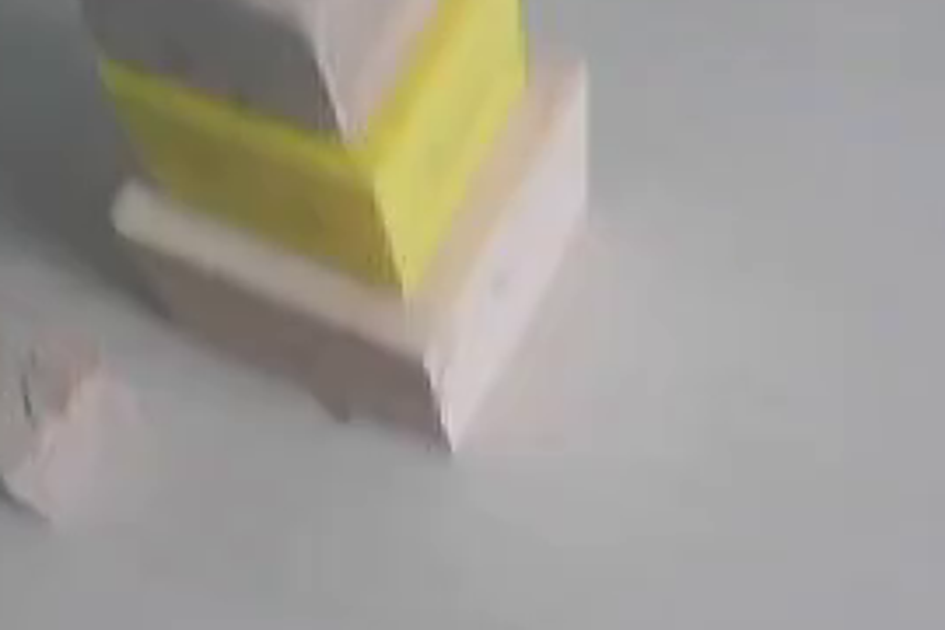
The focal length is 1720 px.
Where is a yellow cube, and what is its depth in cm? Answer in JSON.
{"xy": [369, 201], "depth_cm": 32.3}
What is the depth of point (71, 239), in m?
0.47
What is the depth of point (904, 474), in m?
0.42
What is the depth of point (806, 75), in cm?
46.4
